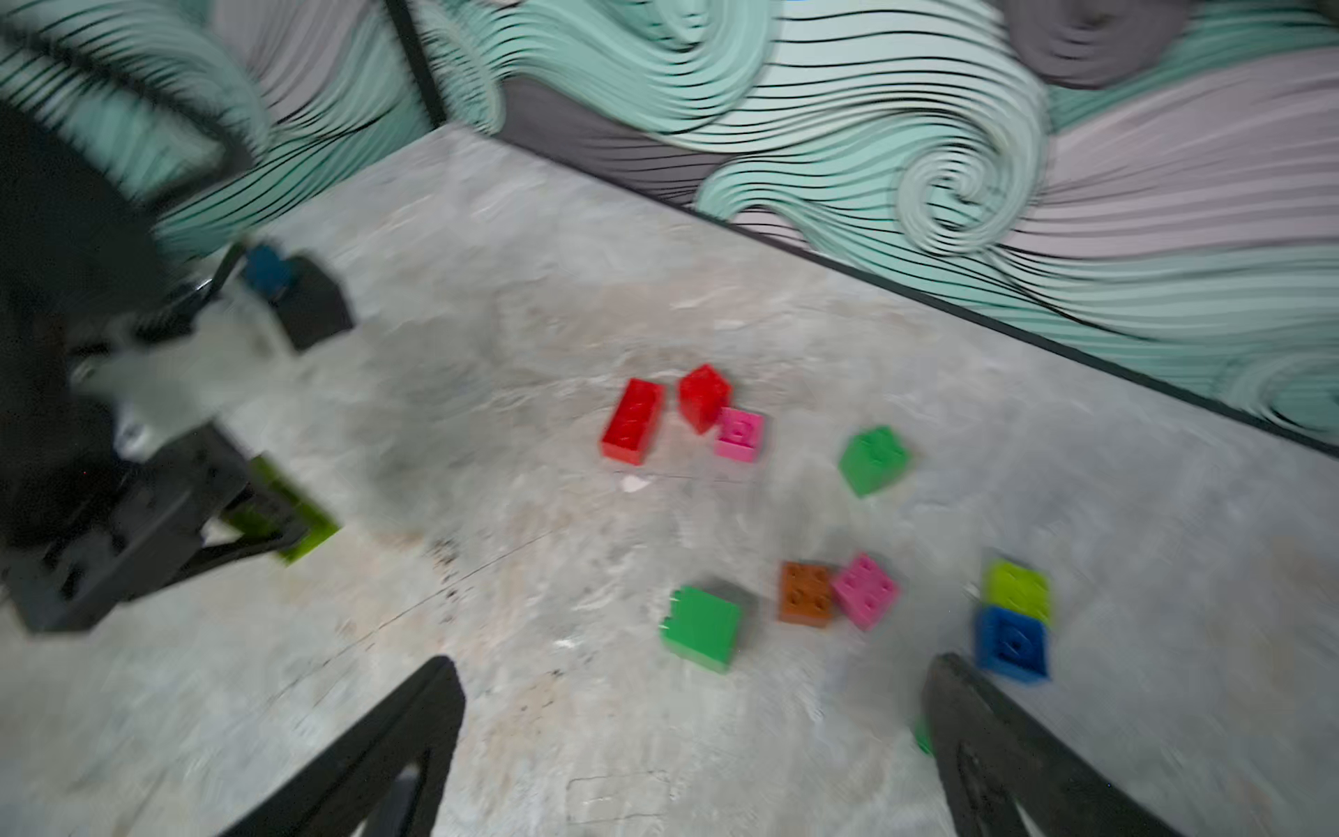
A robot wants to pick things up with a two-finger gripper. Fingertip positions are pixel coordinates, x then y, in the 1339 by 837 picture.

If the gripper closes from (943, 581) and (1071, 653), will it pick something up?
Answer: Yes

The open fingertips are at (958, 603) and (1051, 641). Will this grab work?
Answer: Yes

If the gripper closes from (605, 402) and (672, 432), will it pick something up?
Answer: Yes

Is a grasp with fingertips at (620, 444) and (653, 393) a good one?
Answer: No

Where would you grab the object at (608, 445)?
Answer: [[604, 416], [665, 436]]

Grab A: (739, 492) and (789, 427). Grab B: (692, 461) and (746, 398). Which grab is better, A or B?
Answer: B

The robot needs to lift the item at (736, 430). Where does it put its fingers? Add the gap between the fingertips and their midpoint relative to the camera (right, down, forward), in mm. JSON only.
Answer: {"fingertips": [[697, 447], [738, 402]], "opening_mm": 56, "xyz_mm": [30, 8, 388]}

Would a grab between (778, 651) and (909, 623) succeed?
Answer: No

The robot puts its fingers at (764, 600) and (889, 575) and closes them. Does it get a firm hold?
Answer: Yes

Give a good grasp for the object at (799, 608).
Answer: [[767, 589], [898, 600]]

